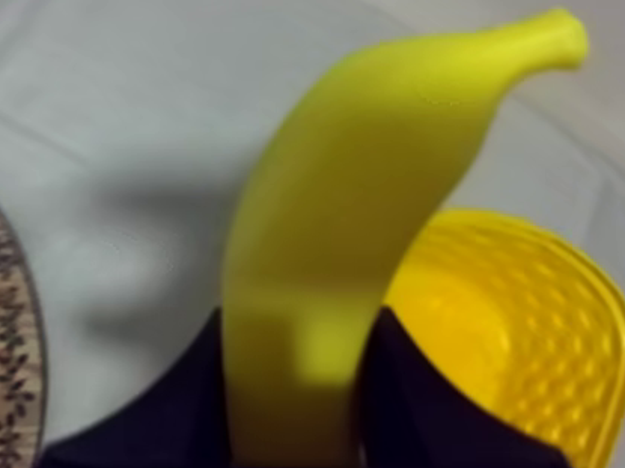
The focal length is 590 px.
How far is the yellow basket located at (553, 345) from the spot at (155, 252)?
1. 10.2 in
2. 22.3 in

1.

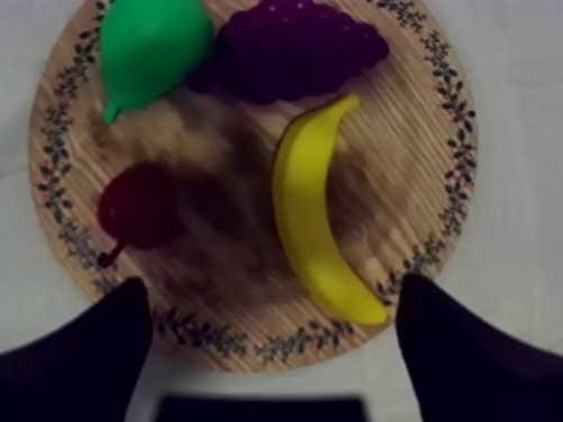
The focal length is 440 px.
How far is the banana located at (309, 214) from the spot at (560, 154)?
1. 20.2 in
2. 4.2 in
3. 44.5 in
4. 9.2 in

4.

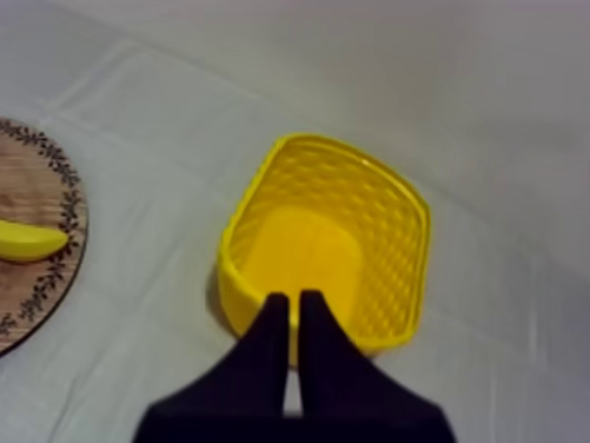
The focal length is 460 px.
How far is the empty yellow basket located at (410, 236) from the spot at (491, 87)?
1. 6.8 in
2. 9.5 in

2.

